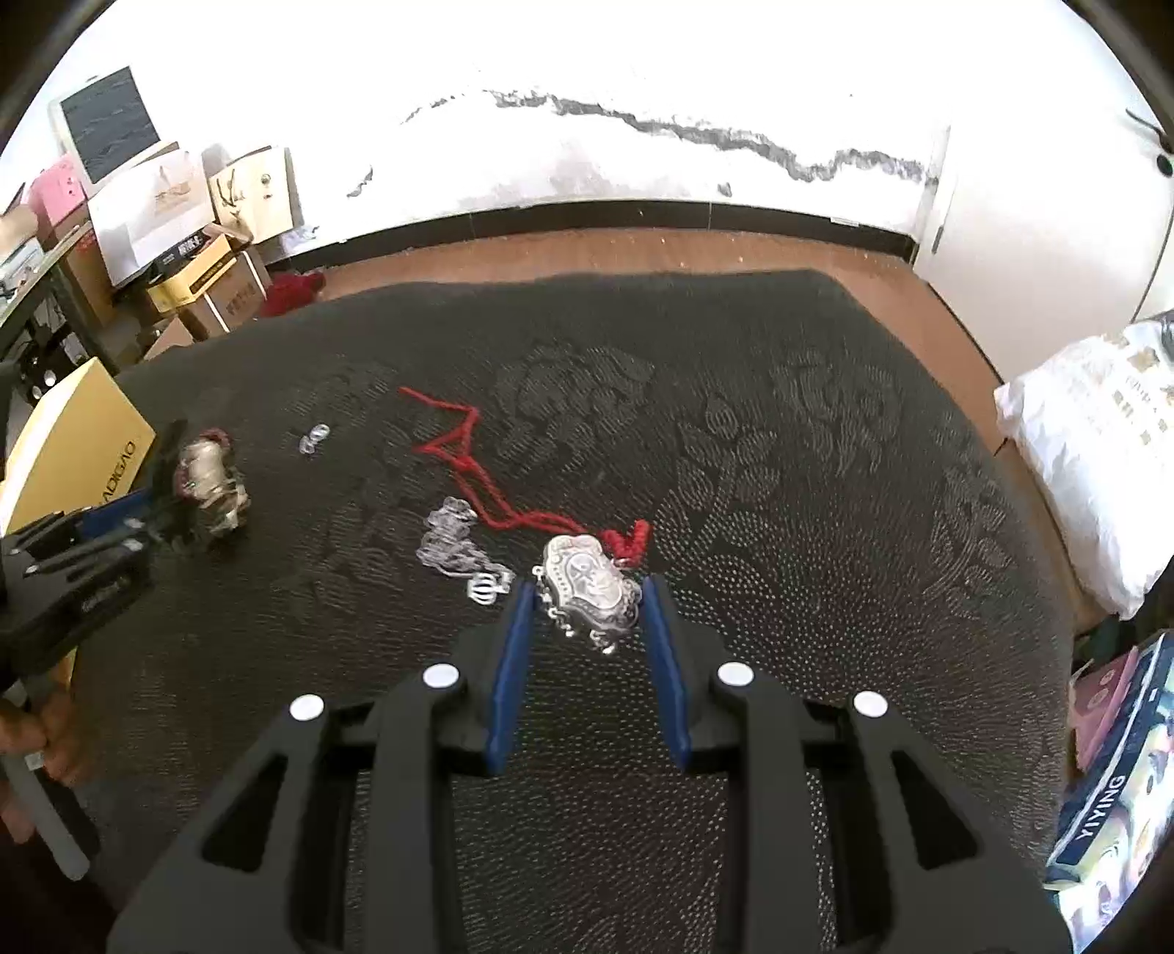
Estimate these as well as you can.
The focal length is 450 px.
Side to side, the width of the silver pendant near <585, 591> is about 2.2 cm.
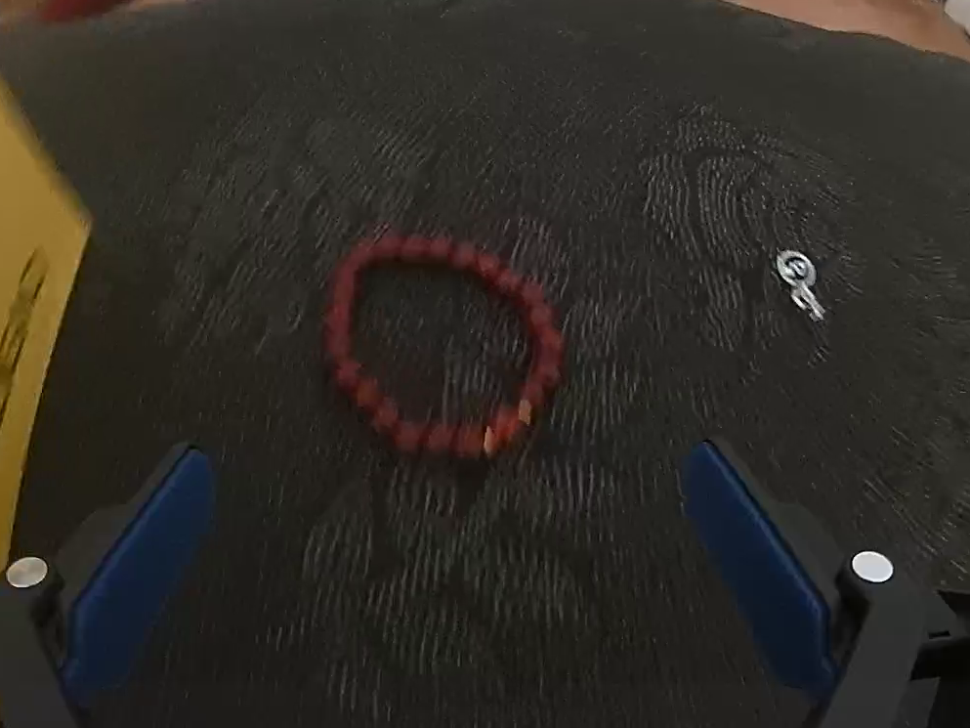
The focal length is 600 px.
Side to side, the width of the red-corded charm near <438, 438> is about 6.3 cm.
